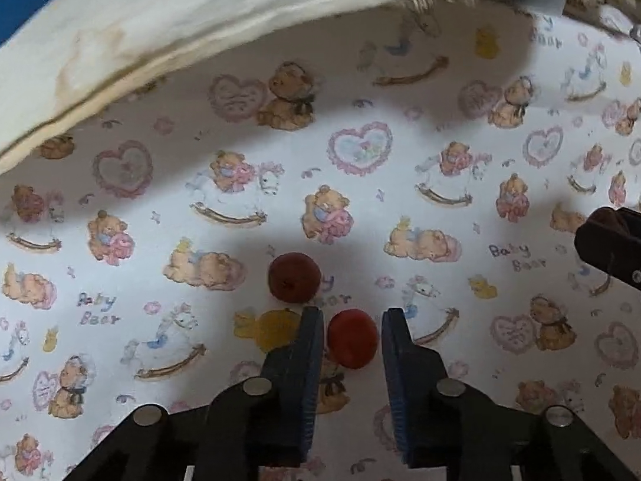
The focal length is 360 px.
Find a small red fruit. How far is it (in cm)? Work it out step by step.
Position in the image: (351, 338)
Endpoints: (352, 308), (352, 369)
Size in pixels = 369 − 308 = 61 px
Physical size ≈ 2.8 cm
Depth = focal length × physical size ÷ size in pixels = 360 × 2.8 ÷ 61 = 16.5 cm
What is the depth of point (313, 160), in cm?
19.5
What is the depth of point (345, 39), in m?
0.15
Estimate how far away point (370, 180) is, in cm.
20.9
